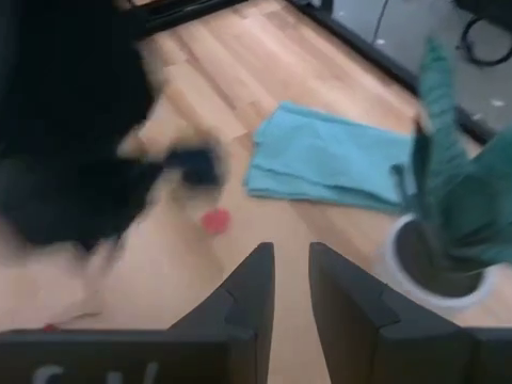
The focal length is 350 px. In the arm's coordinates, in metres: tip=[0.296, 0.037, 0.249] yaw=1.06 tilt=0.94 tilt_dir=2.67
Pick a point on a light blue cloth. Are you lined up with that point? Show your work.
Light blue cloth: pixel (323, 159)
Going straight down, the gripper lands at: (291, 364)
Error right in the image ≈ 0.053 m
Error up in the image ≈ 0.244 m
Image right, in the arm's axes = (cos(yaw), sin(yaw)) = (cos(1.06), sin(1.06)) = (0.489, 0.872)
Image up, in the arm's axes = (-sin(yaw), cos(yaw)) = (-0.872, 0.489)
Move = error right × image right + error up × image up = 0.053 × (0.489, 0.872) + 0.244 × (-0.872, 0.489) = (-0.187, 0.166) m
Goal = tip + move = (0.296, 0.037) + (-0.187, 0.166) = (0.109, 0.203) m
Length of the move = √((-0.187)² + 0.166²) = 0.250 m
Lined up (within 0.02 m)? 0.250 ≥ 0.02, so no
